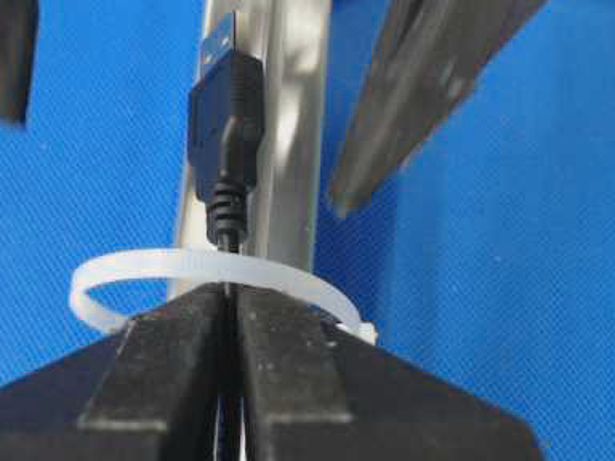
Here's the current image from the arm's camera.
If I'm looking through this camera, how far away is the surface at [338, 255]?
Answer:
Close to 0.25m.
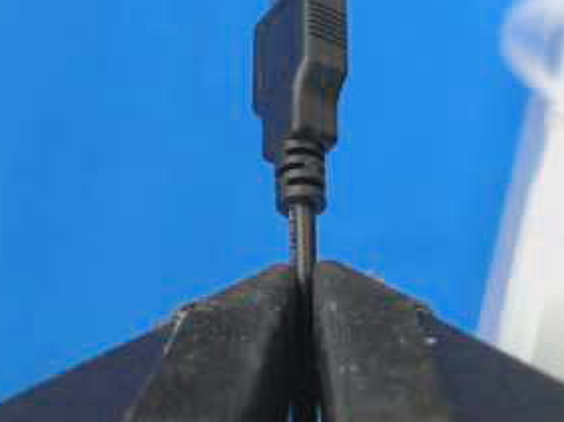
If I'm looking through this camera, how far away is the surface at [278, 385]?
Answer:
Close to 0.13m.
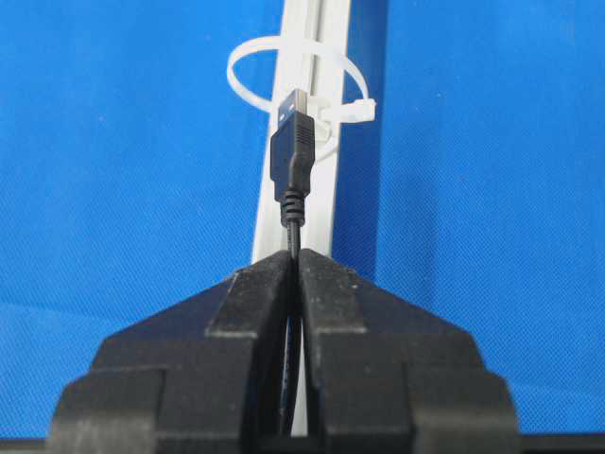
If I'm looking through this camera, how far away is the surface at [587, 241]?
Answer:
Close to 0.27m.
